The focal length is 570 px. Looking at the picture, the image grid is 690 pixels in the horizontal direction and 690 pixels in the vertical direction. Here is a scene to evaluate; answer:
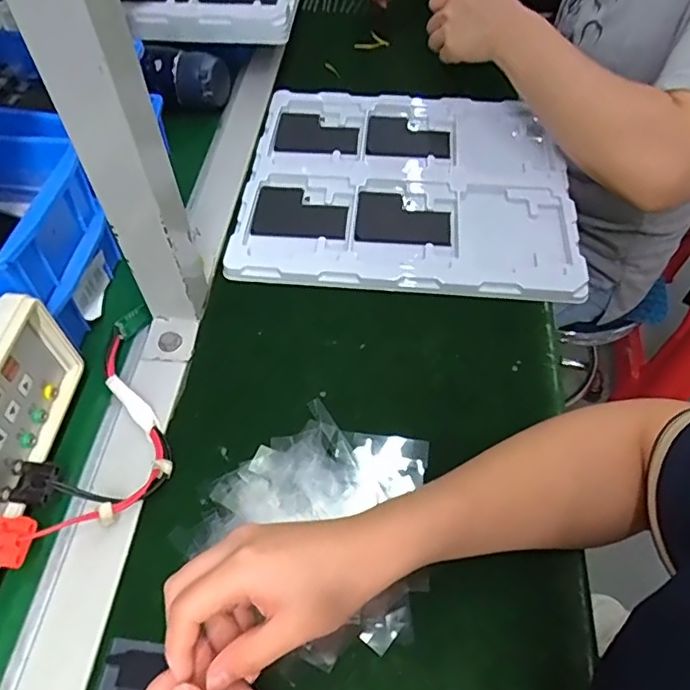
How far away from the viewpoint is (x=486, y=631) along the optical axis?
34.6 cm

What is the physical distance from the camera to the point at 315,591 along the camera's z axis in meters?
0.283

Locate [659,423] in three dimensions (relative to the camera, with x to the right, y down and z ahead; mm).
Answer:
(188, 47, 339)

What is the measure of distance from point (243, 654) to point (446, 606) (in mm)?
133

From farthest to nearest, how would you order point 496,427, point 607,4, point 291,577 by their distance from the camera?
1. point 607,4
2. point 496,427
3. point 291,577

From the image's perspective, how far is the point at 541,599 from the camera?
0.354m

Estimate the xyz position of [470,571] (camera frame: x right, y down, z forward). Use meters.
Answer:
(0.080, 0.145, 0.361)

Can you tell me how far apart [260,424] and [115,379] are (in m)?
0.118

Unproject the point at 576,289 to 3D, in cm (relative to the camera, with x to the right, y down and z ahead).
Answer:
(19.5, -4.7, 47.9)

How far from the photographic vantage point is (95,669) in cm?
33.8

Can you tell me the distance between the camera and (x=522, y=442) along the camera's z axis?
356mm

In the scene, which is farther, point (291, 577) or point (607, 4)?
point (607, 4)

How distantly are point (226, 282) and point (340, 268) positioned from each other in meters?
0.102

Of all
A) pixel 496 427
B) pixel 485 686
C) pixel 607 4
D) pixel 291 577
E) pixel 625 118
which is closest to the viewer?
pixel 291 577

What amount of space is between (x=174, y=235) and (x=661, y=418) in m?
0.341

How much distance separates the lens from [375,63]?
87.6cm

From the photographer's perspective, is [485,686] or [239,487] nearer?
[485,686]

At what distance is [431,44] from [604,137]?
0.766 feet

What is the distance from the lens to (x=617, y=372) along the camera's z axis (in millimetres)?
1199

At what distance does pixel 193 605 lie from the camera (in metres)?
0.279

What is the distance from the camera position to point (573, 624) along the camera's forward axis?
346mm

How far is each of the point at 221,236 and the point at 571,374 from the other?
0.881 m

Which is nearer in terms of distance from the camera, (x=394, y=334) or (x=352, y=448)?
(x=352, y=448)
